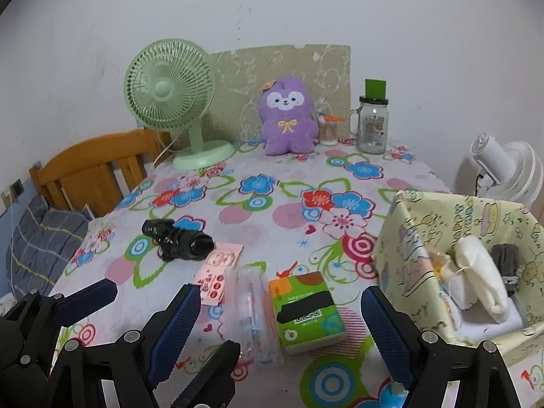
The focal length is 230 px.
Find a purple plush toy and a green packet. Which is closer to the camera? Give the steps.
Purple plush toy: at (289, 127), depth ≈ 51.1 cm
Green packet: at (308, 319), depth ≈ 18.2 cm
Depths: 18.2 < 51.1
Closer: green packet
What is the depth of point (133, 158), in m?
0.667
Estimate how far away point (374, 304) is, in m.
0.098
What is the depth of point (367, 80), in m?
0.435
